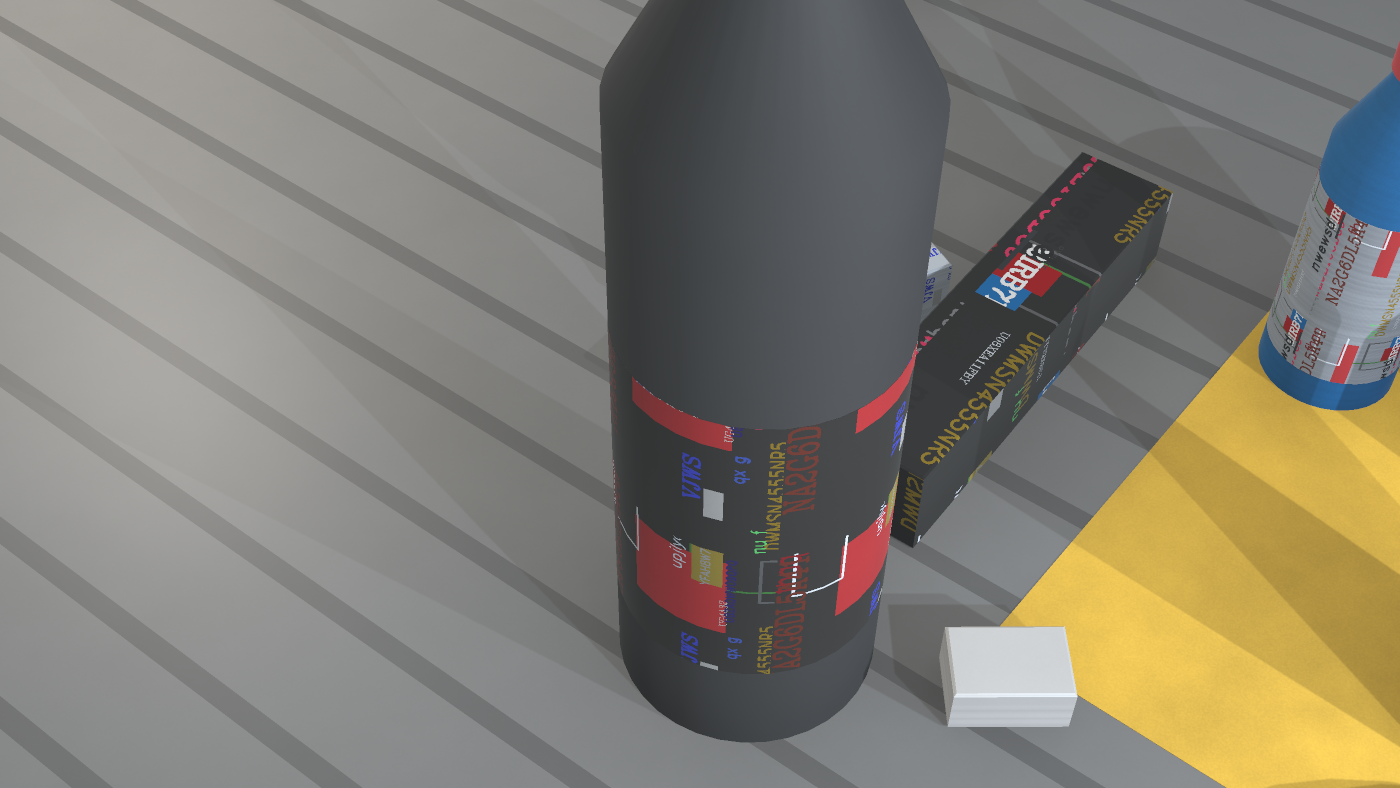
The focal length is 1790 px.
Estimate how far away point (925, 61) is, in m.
0.434
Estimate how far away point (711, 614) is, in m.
0.540
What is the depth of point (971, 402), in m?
0.639
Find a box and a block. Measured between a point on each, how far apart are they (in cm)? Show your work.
Box: pixel (1019, 327), depth ≈ 66.5 cm
Block: pixel (1007, 677), depth ≈ 58.4 cm
Difference in the image plane ≈ 11.9 cm
Depth difference = 66.5 − 58.4 = 8.1 cm
Distance = √(difference in the image plane² + depth difference²) = √(11.9² + 8.1²) = 14.4 cm
